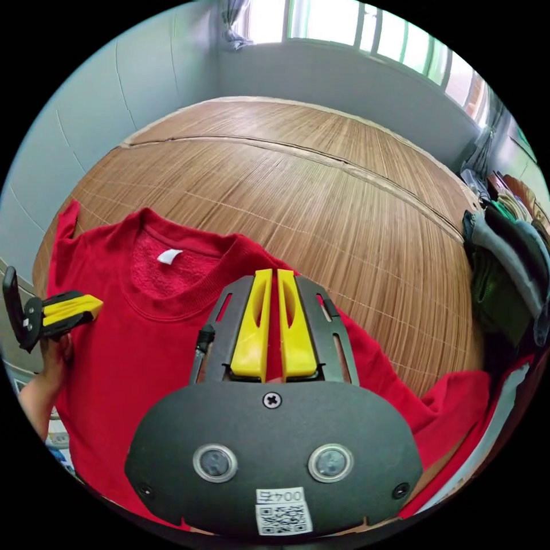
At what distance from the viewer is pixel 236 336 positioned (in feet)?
0.239

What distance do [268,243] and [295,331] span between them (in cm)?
13.4

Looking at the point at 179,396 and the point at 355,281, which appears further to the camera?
the point at 355,281

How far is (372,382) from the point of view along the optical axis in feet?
0.414

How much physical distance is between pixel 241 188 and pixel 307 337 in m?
0.235

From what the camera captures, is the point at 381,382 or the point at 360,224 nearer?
the point at 381,382

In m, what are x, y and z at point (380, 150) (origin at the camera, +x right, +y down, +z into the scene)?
(0.316, -0.391, 0.331)

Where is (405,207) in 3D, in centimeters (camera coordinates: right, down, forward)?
(24.8, -13.9, 23.2)

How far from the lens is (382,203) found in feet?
0.752

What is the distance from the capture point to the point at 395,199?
23.8cm

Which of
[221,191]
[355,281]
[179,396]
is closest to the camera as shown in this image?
[179,396]

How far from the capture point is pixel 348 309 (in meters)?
0.165

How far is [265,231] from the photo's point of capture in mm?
195

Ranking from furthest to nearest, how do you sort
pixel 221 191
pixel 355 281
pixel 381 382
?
pixel 221 191 > pixel 355 281 > pixel 381 382

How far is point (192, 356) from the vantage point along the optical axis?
135mm

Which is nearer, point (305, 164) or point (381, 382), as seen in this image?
point (381, 382)

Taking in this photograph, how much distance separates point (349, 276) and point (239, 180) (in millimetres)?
221

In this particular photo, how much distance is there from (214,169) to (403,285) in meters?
0.357

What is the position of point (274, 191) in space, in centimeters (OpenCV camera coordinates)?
(-0.3, -13.4, 22.2)

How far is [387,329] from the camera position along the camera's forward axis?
0.517ft

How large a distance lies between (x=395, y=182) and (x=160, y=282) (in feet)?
1.528

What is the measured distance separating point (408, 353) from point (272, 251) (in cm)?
21.3

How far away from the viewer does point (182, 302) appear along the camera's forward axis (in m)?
0.150
